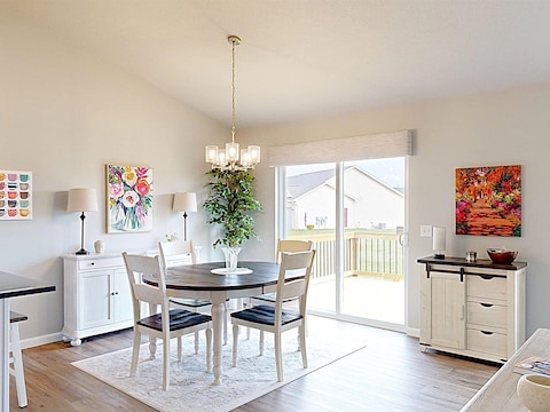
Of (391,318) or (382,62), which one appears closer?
(382,62)

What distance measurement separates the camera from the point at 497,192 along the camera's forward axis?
4.19 meters

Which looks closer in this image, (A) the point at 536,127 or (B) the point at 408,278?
(A) the point at 536,127

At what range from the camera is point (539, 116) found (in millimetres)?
4004

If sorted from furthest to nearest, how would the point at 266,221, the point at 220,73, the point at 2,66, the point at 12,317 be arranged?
the point at 266,221 > the point at 220,73 > the point at 2,66 > the point at 12,317

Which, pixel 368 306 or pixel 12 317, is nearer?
pixel 12 317

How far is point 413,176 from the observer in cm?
467

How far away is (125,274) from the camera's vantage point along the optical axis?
4521 millimetres

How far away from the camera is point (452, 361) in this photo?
3.91 meters

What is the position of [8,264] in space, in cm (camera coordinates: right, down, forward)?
(-251, 56, 393)

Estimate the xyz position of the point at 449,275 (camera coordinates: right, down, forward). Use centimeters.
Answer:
(155, 62, 404)

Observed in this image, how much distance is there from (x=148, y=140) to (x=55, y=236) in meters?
1.56

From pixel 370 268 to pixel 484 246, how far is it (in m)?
1.25

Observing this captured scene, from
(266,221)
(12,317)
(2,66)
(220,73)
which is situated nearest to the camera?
(12,317)

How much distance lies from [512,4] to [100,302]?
4.25 metres

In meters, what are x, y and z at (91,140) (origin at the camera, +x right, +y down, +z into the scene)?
(-1.98, -0.71, 4.55)

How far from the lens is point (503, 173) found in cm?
416

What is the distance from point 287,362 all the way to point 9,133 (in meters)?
3.30

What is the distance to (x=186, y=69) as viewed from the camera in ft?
15.2

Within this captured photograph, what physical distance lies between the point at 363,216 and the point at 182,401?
9.81 feet

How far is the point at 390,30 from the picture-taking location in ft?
11.4

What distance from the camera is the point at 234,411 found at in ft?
9.32

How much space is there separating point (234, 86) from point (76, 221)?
7.41 feet
